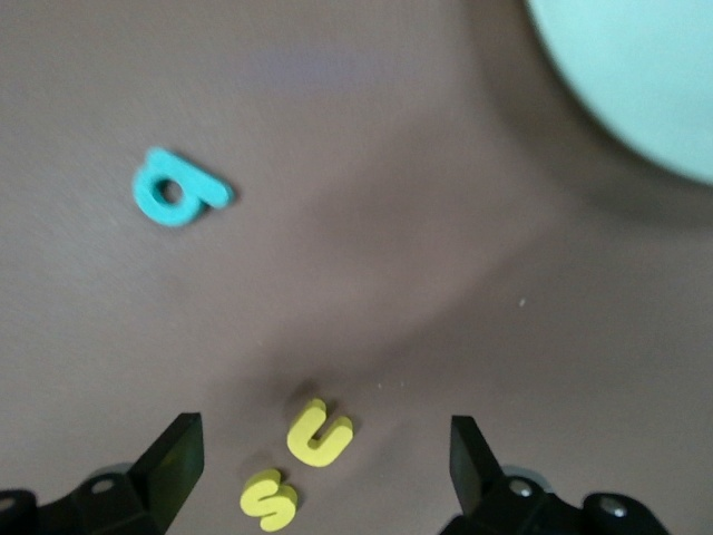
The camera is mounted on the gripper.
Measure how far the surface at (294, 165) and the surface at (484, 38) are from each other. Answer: roughly 3.3 inches
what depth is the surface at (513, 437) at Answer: roughly 7.5 inches
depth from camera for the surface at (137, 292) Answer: roughly 6.8 inches
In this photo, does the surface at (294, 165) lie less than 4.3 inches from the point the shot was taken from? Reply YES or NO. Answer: NO
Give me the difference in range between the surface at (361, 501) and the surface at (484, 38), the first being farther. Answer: roughly 1.4 inches
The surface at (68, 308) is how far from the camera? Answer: roughly 6.8 inches
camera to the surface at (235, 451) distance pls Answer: roughly 7.4 inches
